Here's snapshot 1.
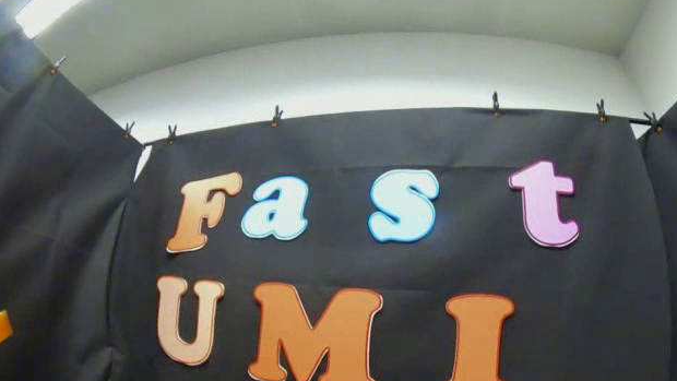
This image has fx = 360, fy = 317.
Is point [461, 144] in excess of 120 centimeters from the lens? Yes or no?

No

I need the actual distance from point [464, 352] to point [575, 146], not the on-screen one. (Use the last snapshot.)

66.3 centimeters

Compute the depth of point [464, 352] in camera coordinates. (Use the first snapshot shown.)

60.5 centimeters

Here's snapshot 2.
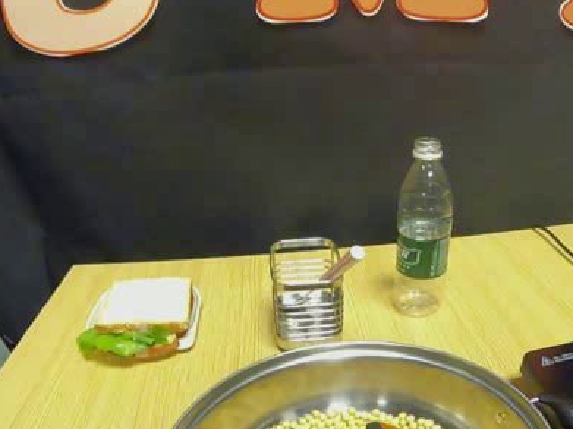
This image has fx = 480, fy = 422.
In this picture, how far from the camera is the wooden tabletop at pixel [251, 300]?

59.9 centimeters

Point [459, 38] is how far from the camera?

62.6 centimeters

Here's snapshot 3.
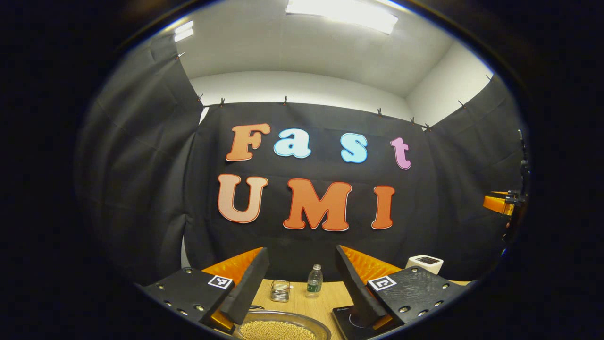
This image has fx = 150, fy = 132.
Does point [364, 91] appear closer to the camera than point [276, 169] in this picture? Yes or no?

No

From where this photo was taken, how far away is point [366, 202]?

71.2 centimeters

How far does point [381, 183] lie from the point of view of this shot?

71.9 centimeters

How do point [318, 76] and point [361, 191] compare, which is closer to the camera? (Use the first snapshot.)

Point [361, 191]

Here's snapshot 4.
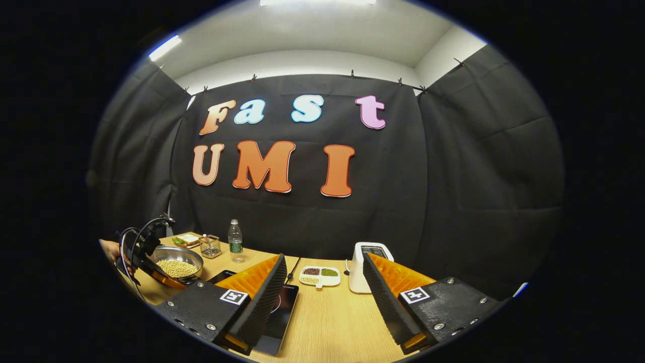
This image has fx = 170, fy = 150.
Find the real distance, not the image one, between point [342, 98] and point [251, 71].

108.4 centimeters

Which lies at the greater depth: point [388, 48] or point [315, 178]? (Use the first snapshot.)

Point [388, 48]

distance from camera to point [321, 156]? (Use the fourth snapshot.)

77.1 centimeters

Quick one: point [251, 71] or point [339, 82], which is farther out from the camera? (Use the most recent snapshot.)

Point [251, 71]

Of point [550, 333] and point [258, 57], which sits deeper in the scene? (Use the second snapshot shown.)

Point [258, 57]

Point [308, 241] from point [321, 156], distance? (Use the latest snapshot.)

48.3 centimeters

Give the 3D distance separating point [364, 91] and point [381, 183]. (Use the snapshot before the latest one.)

118.8 centimeters

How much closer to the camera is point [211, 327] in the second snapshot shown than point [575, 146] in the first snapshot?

22.6 centimeters

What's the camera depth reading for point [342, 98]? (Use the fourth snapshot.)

80.2 centimeters

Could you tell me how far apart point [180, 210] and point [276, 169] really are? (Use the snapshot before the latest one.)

61.4 centimeters

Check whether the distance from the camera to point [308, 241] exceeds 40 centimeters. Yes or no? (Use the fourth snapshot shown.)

Yes

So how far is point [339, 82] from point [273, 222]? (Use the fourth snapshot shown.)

101.6 centimeters

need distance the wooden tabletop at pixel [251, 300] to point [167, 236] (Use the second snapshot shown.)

25.8 centimeters

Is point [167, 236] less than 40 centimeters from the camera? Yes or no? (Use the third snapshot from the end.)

No

